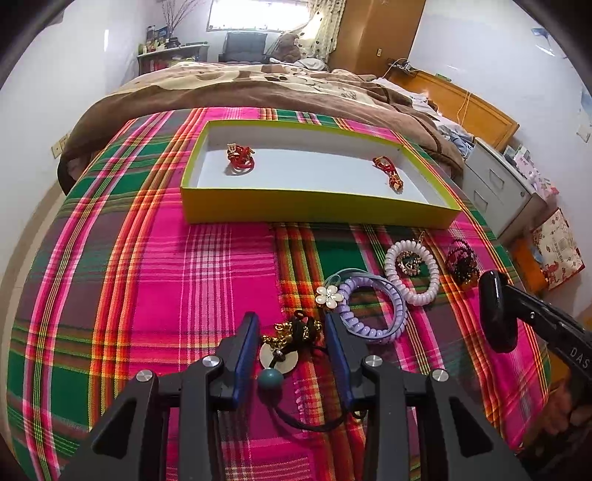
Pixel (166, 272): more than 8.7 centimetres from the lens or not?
Yes.
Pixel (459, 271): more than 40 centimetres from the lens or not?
No.
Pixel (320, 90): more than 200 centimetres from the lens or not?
No.
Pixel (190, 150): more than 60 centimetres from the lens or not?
No.
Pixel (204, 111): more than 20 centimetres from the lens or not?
Yes.
